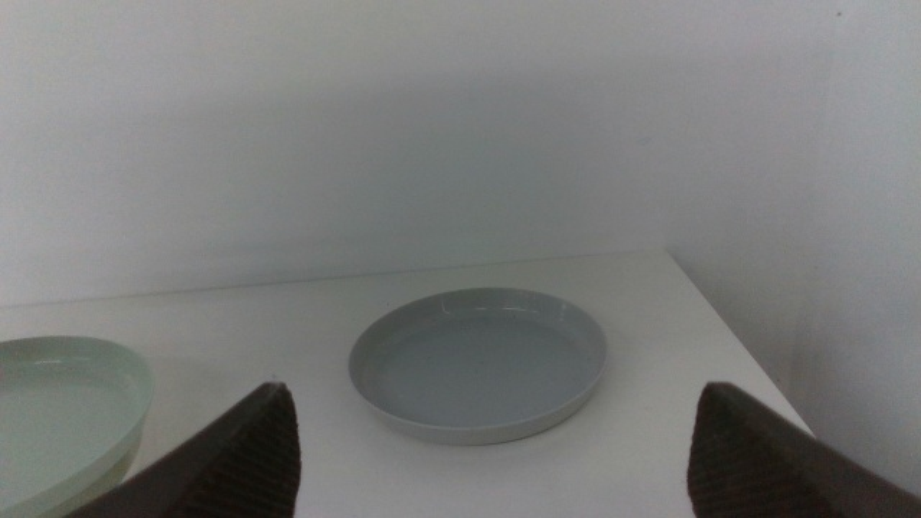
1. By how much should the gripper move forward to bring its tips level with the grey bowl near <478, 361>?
The grey bowl near <478, 361>: 32.8 cm.
